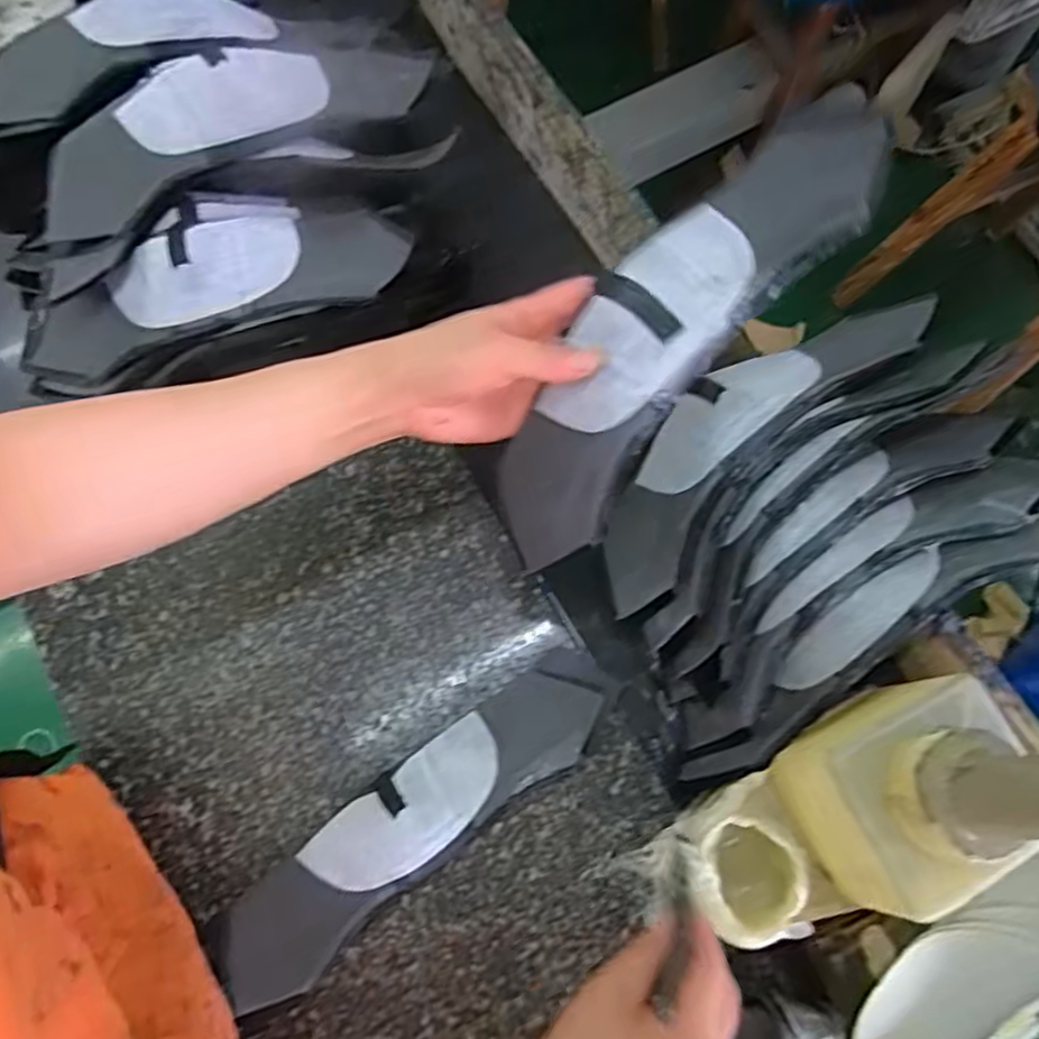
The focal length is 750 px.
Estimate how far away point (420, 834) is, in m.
0.497
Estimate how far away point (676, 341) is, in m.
0.379
